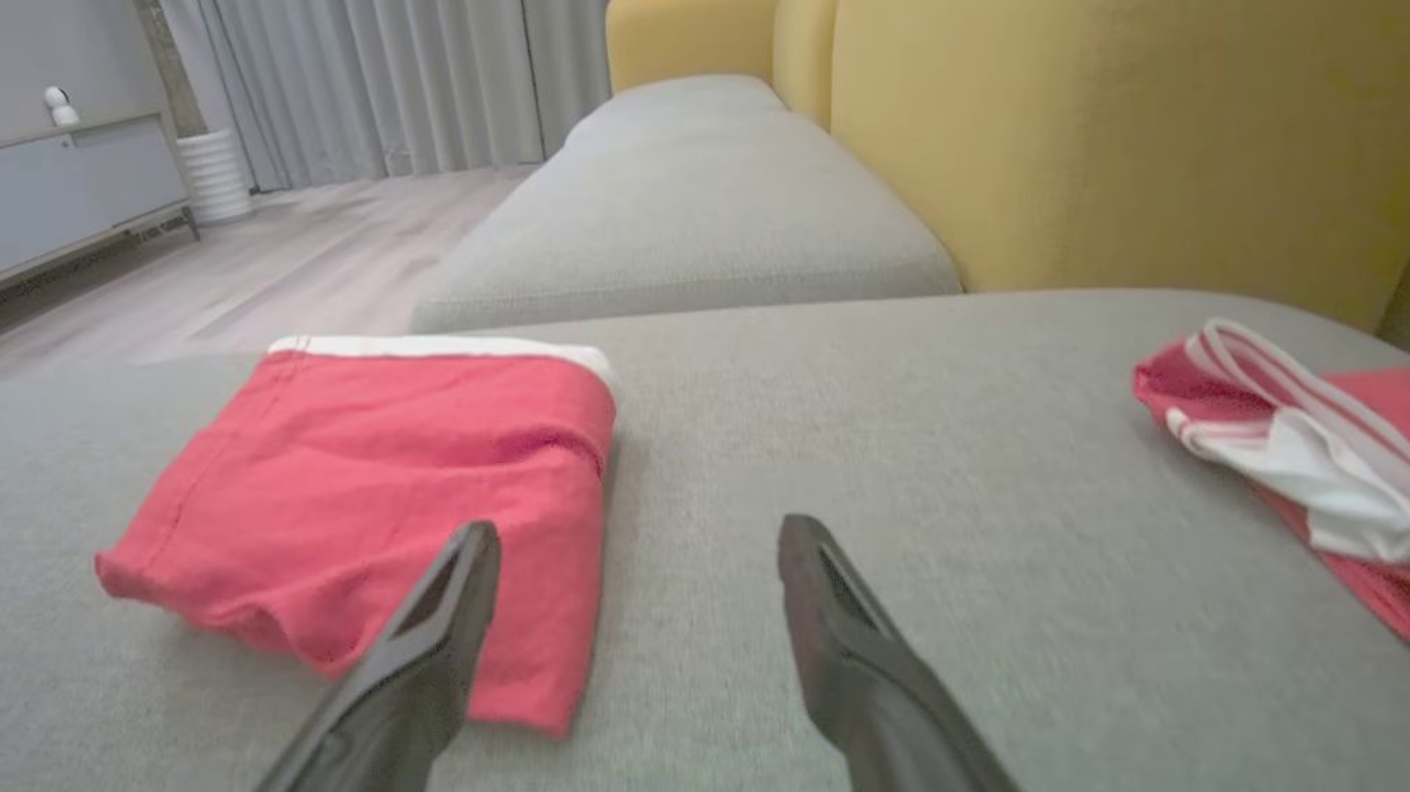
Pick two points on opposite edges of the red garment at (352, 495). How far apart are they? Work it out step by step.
Real size ≈ 15.4 cm
Edge pixels: (176, 458), (600, 547)
Size in pixels = √((600 - 176)² + (547 - 458)²) = 433 px
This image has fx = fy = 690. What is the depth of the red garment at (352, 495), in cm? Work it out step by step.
Depth = focal length · real size / size in pixels = 690 · 15.4 / 433 = 24.5 cm
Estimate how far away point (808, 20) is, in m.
1.609
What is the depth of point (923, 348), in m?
0.366
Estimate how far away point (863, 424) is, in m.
0.304
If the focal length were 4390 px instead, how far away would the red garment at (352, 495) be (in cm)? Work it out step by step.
Depth = focal length · real size / size in pixels = 4390 · 15.4 / 433 = 156.1 cm
